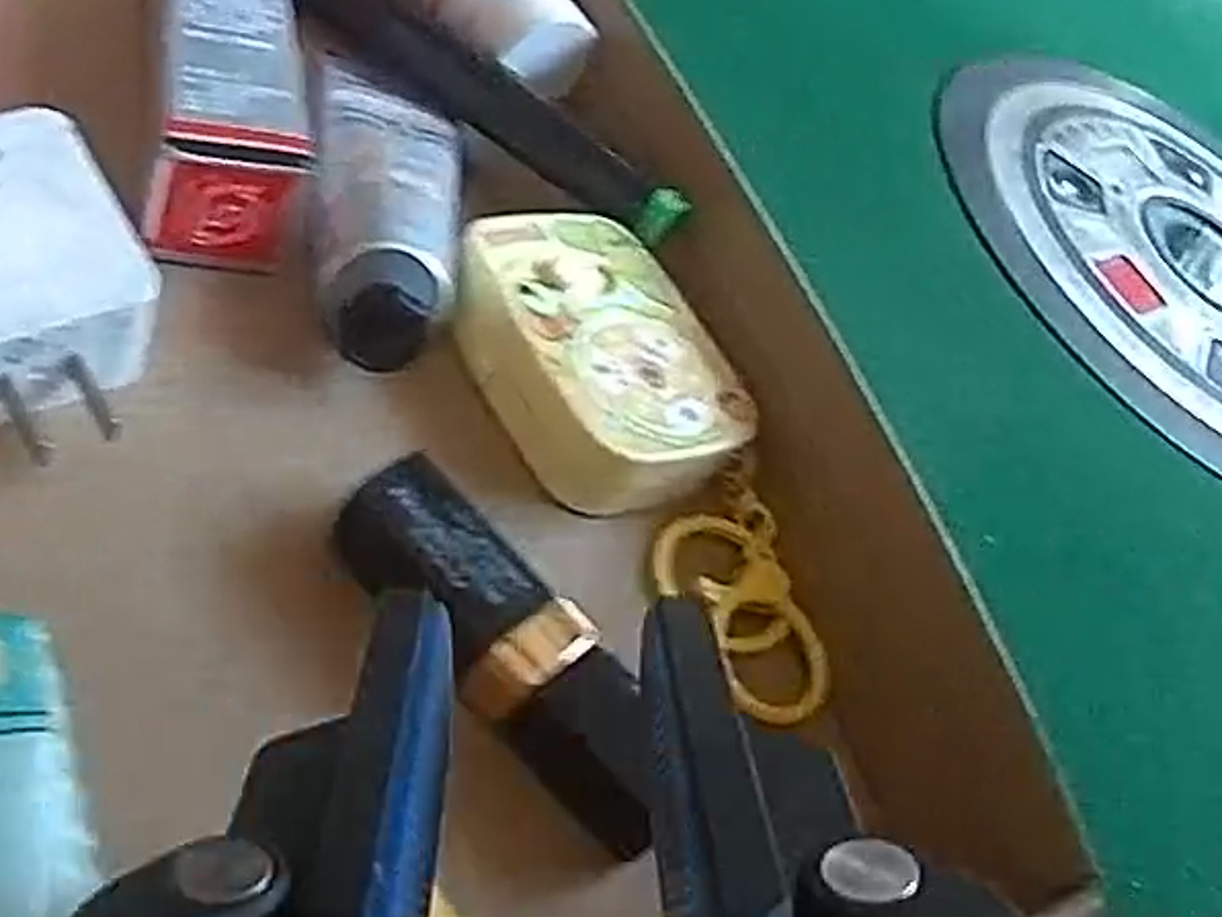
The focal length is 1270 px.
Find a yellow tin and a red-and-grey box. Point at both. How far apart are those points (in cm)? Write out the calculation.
Yellow tin: pixel (607, 364), depth ≈ 23.7 cm
Red-and-grey box: pixel (228, 76), depth ≈ 23.8 cm
Offset across the image ≈ 9.2 cm
Depth offset = 23.8 - 23.7 = 0.1 cm
Distance = sqrt(offset across the image^2 + depth offset^2) = sqrt(9.2^2 + 0.1^2) = 9.2 cm
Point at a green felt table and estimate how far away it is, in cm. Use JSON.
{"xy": [1073, 33], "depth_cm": 52.3}
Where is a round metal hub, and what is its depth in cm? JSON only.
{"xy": [1171, 241], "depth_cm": 41.3}
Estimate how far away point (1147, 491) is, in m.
0.311
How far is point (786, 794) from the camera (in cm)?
9.0
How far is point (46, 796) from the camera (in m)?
0.144
